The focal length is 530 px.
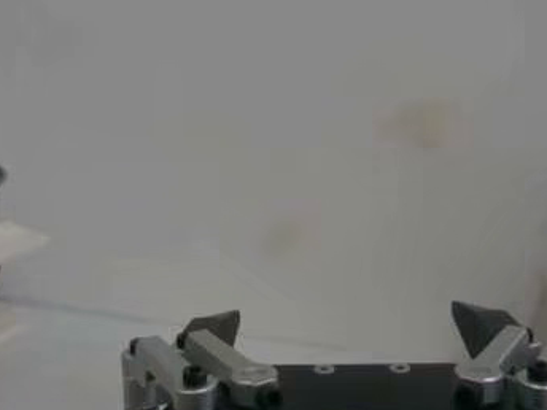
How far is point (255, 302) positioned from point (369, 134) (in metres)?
0.275

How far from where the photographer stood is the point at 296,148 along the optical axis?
694mm

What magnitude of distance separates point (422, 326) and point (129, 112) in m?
0.488

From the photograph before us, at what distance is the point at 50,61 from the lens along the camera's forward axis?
26.85 inches

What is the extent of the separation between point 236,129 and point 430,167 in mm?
264

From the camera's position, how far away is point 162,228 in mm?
711

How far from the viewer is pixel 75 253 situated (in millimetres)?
715

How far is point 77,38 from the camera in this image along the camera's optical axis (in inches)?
26.73

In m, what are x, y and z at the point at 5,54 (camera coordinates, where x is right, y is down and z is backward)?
(-0.331, -0.187, -0.680)

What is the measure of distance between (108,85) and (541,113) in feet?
1.881

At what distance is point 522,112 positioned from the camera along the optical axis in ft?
2.223

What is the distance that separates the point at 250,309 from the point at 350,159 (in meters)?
0.243

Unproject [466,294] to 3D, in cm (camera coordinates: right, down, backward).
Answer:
(27.1, 12.6, -71.1)

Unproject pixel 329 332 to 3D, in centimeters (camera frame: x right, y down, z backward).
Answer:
(7.9, 17.6, -72.2)

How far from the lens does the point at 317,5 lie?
0.668m

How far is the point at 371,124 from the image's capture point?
2.251 ft

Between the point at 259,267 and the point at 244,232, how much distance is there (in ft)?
0.171

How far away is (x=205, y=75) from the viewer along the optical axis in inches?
27.02
